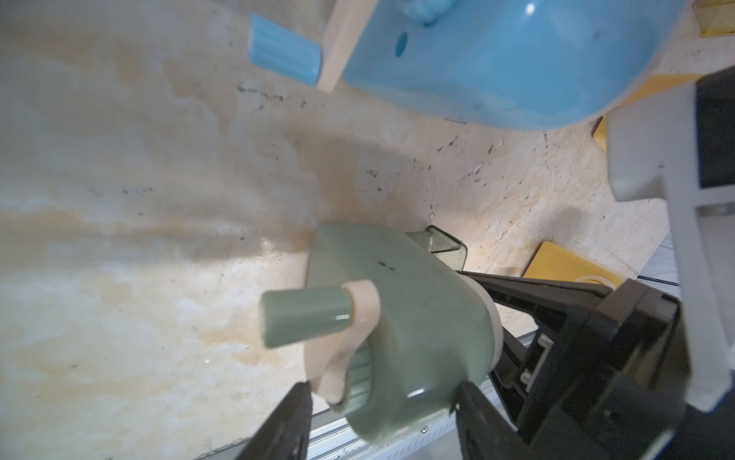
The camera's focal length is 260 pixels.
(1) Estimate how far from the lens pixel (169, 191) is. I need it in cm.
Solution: Approximately 9 centimetres.
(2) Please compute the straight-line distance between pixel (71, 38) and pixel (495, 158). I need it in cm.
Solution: Around 19 centimetres.
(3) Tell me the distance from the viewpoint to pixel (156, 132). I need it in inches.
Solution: The depth is 3 inches.
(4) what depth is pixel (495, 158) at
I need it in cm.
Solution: Estimated at 17 centimetres.
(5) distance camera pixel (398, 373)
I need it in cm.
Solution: Close to 7 centimetres.
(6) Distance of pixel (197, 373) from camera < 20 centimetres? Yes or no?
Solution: yes
